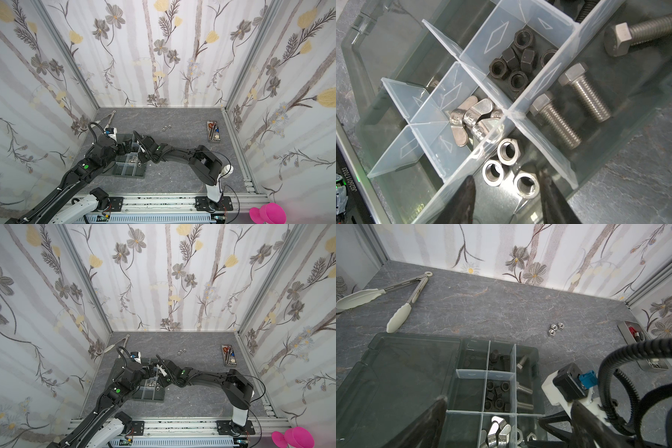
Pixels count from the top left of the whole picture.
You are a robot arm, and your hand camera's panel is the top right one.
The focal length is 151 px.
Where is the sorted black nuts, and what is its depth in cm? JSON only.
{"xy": [515, 62], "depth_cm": 15.5}
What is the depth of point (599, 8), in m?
0.10
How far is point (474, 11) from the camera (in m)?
0.19
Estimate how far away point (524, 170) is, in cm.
14.6
